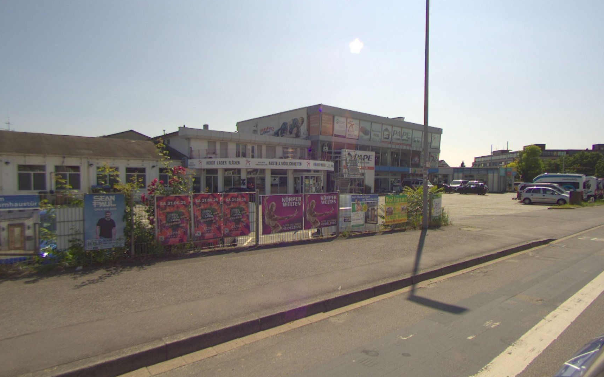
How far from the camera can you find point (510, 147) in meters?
67.0

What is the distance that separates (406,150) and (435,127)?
21.0 ft

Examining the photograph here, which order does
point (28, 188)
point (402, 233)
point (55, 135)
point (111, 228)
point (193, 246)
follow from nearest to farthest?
point (111, 228) → point (193, 246) → point (402, 233) → point (28, 188) → point (55, 135)

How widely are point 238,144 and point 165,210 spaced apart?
32.7 meters

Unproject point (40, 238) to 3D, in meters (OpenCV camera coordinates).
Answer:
(-3.79, 0.70, 4.99)

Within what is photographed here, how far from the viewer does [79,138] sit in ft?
112

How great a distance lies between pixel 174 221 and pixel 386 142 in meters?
48.6

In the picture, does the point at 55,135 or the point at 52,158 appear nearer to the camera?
the point at 52,158

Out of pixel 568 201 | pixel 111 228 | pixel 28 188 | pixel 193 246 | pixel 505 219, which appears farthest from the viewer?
pixel 568 201

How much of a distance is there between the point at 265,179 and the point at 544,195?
25.5 m

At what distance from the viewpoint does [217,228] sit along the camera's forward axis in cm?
680

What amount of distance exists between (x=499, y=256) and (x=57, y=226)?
8.77 metres

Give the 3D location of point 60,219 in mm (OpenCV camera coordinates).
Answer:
(-3623, 452, 5162)

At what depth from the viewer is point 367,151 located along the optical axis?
47.1 metres

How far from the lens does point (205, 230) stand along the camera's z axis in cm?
659

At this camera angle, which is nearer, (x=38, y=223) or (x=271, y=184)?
(x=38, y=223)

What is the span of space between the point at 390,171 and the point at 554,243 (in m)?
44.6

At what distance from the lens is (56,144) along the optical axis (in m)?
30.3

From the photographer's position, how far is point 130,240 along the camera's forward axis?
585 centimetres

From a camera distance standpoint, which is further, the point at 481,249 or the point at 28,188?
the point at 28,188

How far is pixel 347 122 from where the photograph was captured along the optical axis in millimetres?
45922

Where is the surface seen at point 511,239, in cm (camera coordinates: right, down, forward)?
(589, 138, 992)

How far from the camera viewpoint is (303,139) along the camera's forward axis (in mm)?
42851
